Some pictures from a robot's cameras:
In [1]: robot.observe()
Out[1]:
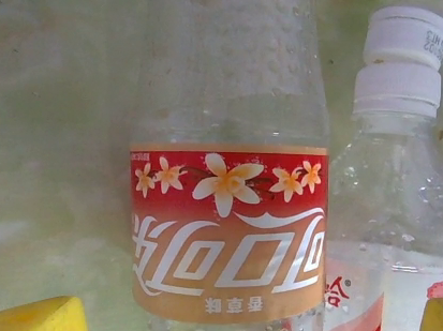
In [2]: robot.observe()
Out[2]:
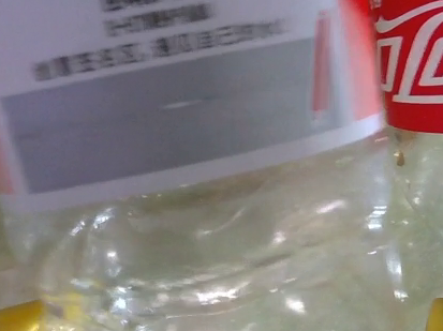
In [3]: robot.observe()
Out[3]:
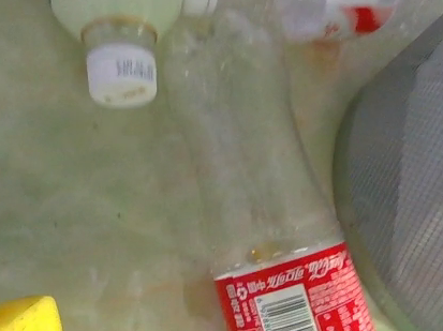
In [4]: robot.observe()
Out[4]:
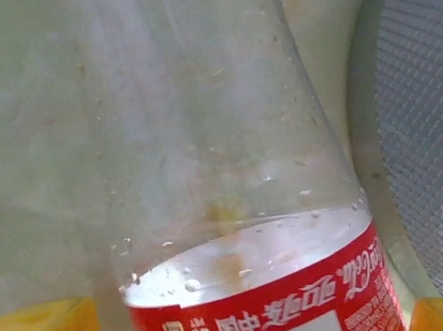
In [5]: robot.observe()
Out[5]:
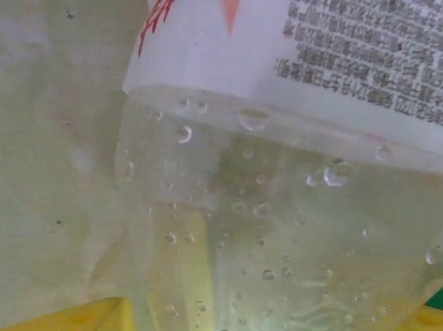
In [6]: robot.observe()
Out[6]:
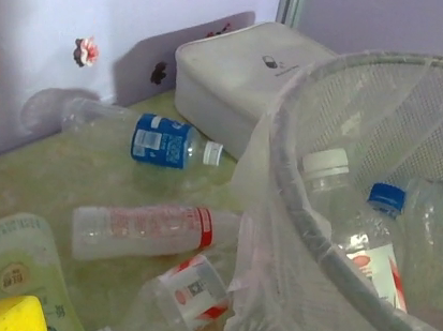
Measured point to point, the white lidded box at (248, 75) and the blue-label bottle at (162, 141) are 0.167 m apart.
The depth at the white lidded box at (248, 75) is 0.611 m.
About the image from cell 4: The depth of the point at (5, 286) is 0.116 m.
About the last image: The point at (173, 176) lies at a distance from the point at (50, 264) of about 0.215 m.
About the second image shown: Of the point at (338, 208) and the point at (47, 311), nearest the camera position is the point at (47, 311).
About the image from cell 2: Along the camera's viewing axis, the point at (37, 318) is 0.081 m out.
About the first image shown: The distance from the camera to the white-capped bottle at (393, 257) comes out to 0.136 m.
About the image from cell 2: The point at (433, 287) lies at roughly 0.141 m from the camera.
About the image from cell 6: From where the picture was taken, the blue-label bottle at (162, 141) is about 0.541 m away.
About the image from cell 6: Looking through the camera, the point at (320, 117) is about 0.292 m away.
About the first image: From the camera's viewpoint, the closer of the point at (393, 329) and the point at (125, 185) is the point at (393, 329).
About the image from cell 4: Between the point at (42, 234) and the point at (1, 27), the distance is 0.060 m.
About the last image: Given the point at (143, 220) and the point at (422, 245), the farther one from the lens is the point at (143, 220).
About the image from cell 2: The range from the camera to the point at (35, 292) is 0.105 m.
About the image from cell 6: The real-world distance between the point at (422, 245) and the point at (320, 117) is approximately 0.154 m.
